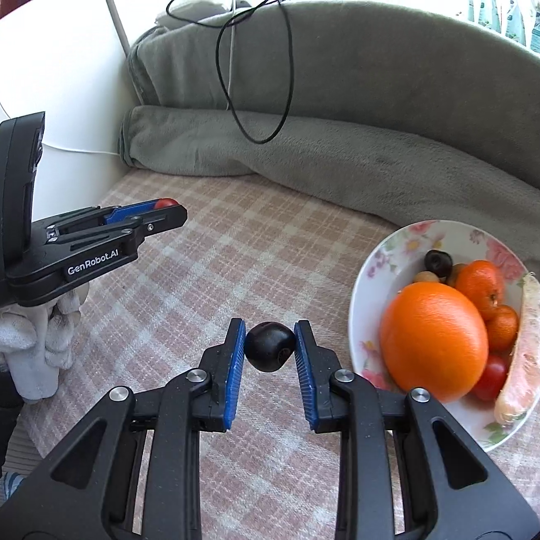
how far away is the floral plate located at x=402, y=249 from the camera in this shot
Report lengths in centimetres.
17.5
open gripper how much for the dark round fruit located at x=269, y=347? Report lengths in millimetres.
22
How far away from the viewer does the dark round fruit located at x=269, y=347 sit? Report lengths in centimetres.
10.8
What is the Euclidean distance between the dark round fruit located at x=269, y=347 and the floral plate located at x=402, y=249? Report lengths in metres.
0.130
